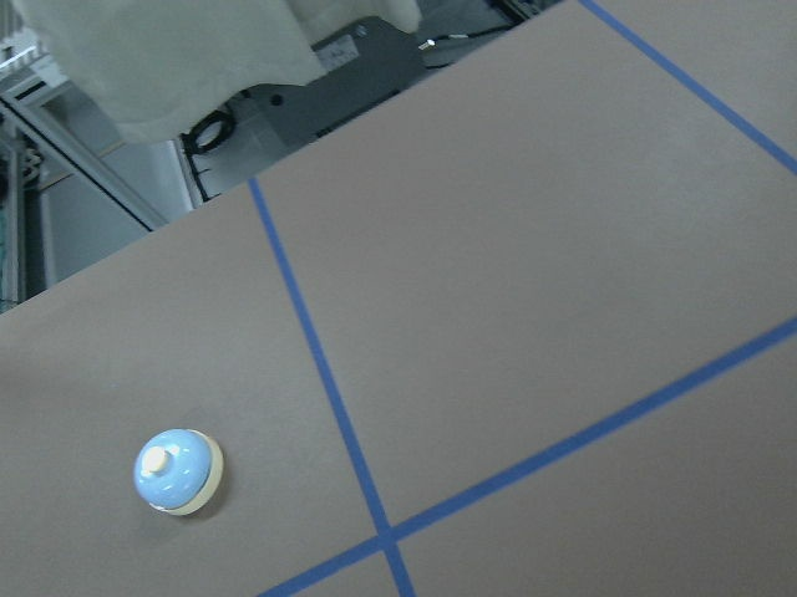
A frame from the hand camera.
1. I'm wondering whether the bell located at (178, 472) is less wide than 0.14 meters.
yes
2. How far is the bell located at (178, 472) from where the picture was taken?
Approximately 0.423 meters.
